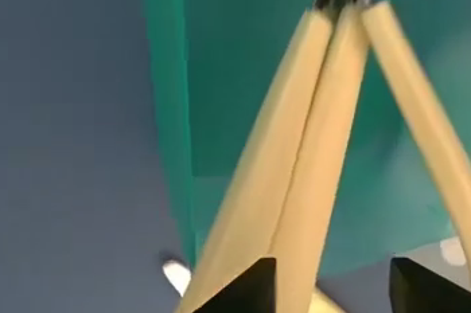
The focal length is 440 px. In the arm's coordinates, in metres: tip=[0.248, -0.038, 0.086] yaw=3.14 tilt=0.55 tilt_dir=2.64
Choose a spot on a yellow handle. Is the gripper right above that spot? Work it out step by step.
Yellow handle: pixel (385, 46)
Where the gripper would land: (298, 235)
Offset right in the image: about 0.036 m
Offset up in the image: about 0.044 m
Image right, in the arm's axes = (cos(yaw), sin(yaw)) = (cos(3.14), sin(3.14)) = (-1.000, 0.002)
Image up, in the arm's axes = (-sin(yaw), cos(yaw)) = (-0.002, -1.000)
Move = offset right * image right + offset up * image up = 0.036 * (-1.000, 0.002) + 0.044 * (-0.002, -1.000) = (-0.036, -0.044) m
Target = tip + move = (0.248, -0.038) + (-0.036, -0.044) = (0.212, -0.082) m
Distance to move = sqrt((-0.036)^2 + (-0.044)^2) = 0.057 m
Lined up (within 0.02 m)? 0.057 >= 0.02, so no
